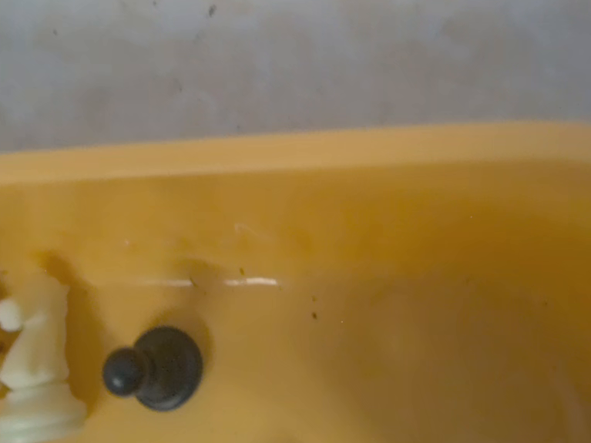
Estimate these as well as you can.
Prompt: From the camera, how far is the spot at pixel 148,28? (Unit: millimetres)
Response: 163

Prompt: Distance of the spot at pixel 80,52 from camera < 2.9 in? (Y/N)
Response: N.

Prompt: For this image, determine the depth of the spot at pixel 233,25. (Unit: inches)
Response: 6.3

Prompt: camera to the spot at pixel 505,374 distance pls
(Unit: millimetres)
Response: 132

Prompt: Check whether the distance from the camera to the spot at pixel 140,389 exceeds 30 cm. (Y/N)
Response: N.

